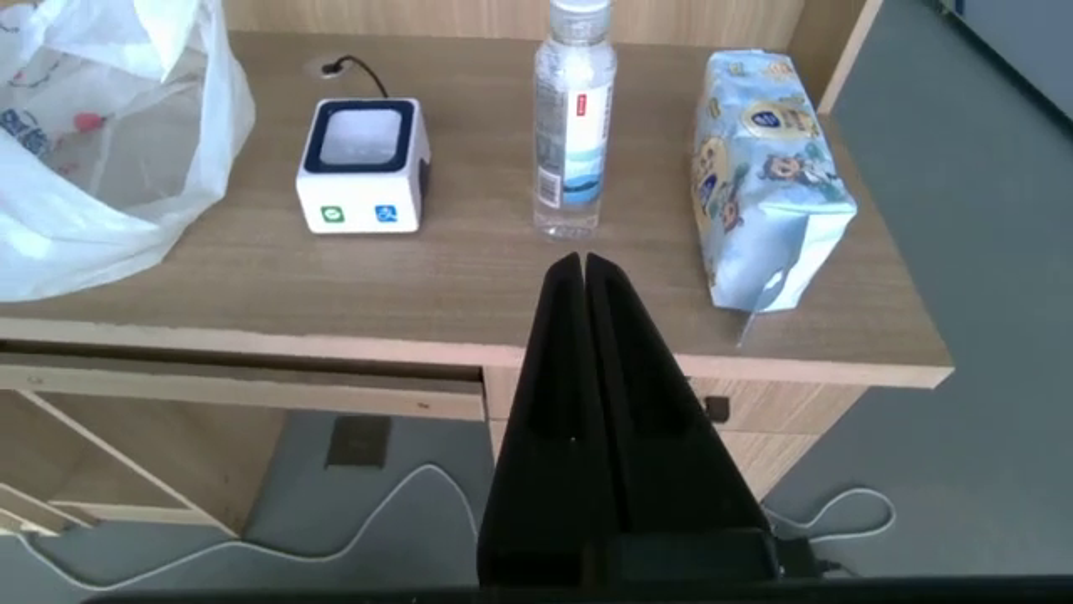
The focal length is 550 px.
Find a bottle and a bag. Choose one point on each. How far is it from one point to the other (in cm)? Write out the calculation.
Bottle: at (575, 56), depth ≈ 36.0 cm
Bag: at (773, 202), depth ≈ 37.2 cm
Gap across the image ≈ 16.4 cm
Depth gap = 37.2 − 36.0 = 1.2 cm
Straight-line distance = √(gap across the image² + depth gap²) = √(16.4² + 1.2²) = 16.4 cm
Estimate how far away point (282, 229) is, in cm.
49.8
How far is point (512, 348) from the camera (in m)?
0.429
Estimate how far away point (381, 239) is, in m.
0.494
